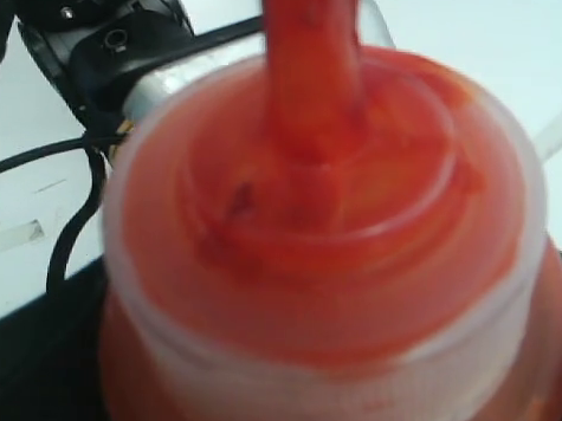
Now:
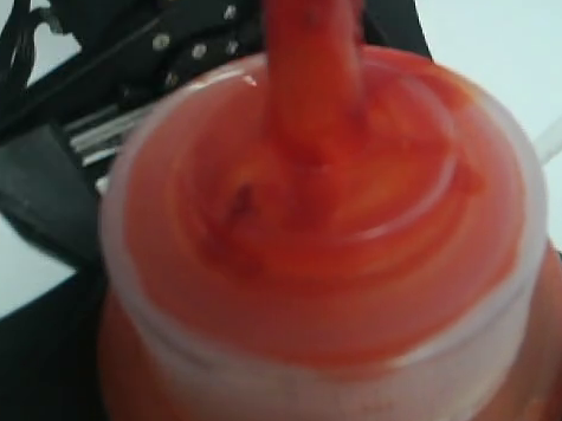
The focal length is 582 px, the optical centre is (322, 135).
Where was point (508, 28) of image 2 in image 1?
[521, 94]
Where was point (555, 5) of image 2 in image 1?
out of view
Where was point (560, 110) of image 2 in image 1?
out of view
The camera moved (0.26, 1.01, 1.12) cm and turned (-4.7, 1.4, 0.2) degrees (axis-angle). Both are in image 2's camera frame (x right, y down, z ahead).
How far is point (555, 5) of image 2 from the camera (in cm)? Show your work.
Match in image 1: out of view, so can't triangulate
Depth by eye ≈ 43.2 cm
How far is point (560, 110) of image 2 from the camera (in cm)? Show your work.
Match in image 1: out of view, so can't triangulate
Depth by eye ≈ 34.4 cm
